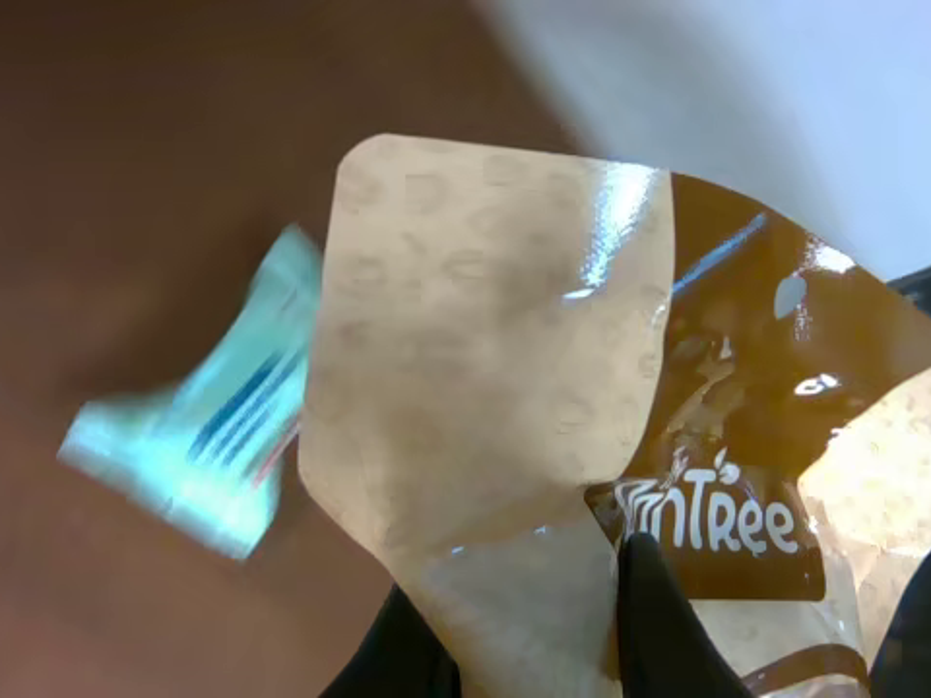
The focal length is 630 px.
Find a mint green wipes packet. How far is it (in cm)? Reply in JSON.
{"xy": [181, 444], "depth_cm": 28.0}
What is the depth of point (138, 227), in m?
0.288
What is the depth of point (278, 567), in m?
0.302
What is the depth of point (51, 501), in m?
0.247
